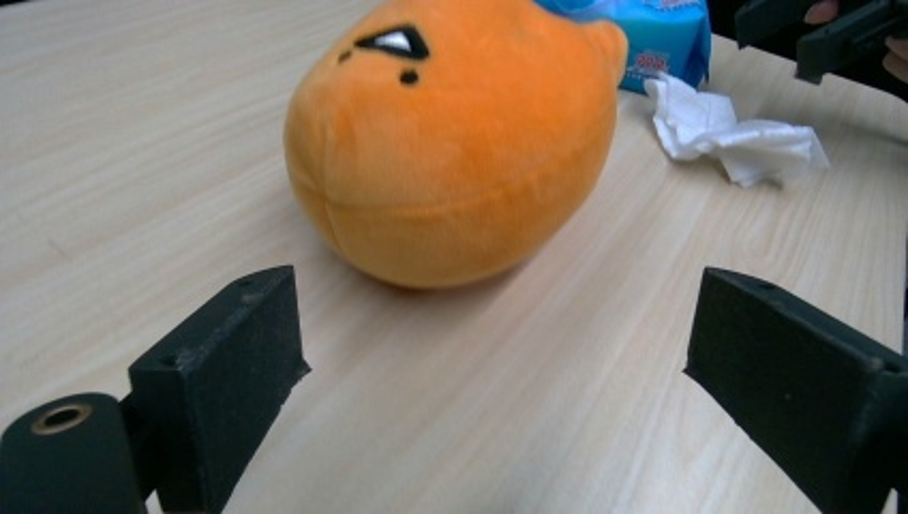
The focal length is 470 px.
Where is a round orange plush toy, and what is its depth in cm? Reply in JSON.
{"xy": [448, 131], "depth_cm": 13.9}
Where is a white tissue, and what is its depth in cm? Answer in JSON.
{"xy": [765, 148], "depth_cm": 26.7}
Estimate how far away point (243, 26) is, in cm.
36.7
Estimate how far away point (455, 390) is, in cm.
18.1
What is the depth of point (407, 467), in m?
0.160
